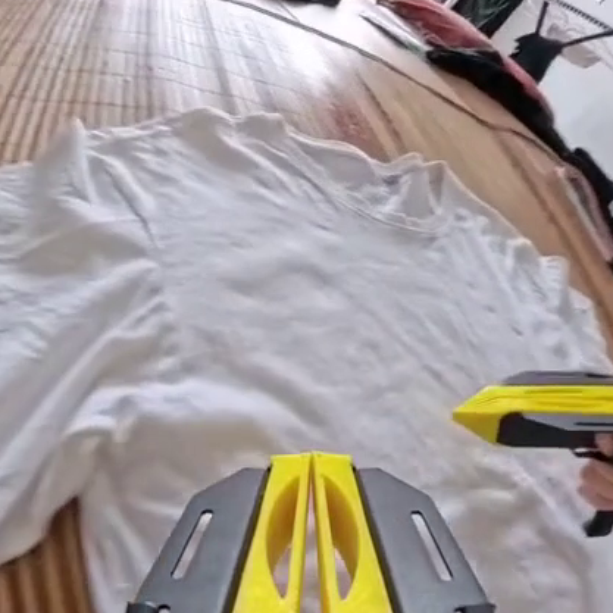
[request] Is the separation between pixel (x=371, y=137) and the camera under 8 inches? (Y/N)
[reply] N
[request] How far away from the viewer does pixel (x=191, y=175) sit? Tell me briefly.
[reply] About 11.4 inches.
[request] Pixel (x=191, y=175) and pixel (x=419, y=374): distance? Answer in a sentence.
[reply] It comes to 8.3 inches.
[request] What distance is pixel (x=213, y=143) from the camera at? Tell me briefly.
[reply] Roughly 12.6 inches from the viewpoint.
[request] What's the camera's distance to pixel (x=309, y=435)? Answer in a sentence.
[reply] Pixel (x=309, y=435) sits about 8.4 inches away.
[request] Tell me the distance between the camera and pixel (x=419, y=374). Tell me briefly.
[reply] 11.2 inches, roughly.
